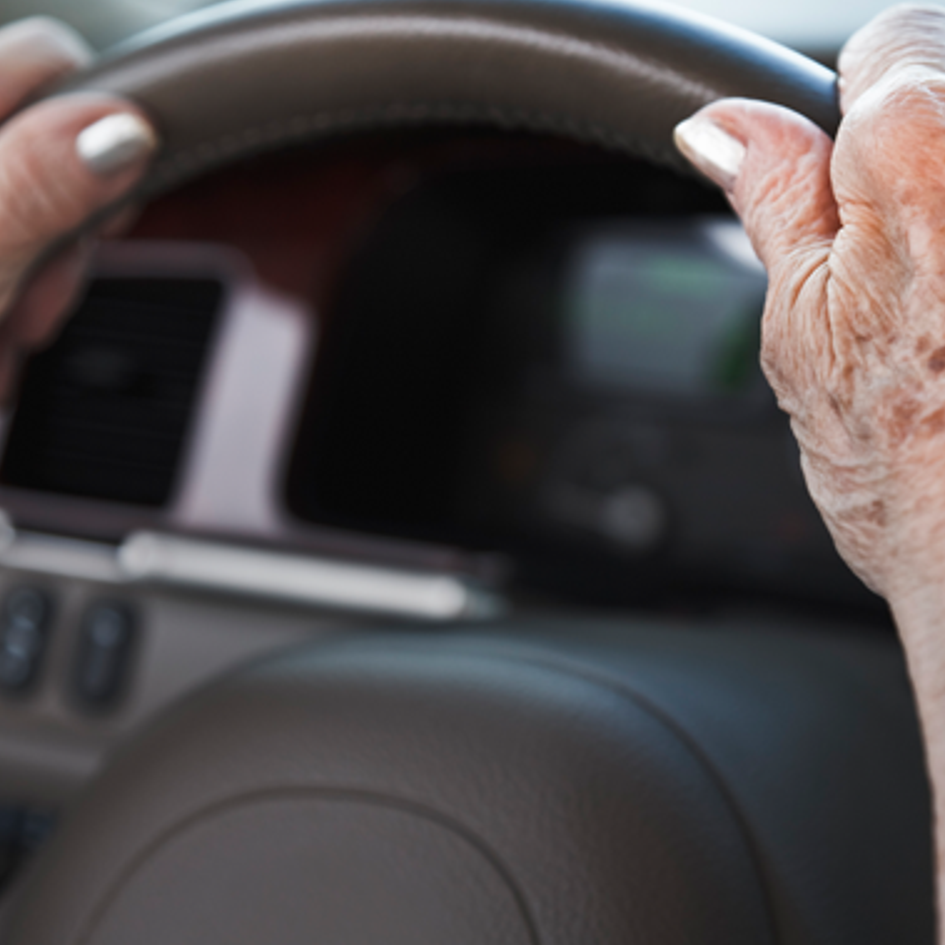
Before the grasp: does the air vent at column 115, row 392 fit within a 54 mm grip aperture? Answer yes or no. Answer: No
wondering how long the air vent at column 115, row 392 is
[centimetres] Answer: Approximately 10.3 cm
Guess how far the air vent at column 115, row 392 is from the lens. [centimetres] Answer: Approximately 70.0 cm
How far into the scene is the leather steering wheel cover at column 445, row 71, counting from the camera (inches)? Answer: Approximately 15.1 in
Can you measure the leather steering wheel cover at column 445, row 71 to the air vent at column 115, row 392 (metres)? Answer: Approximately 0.354 m
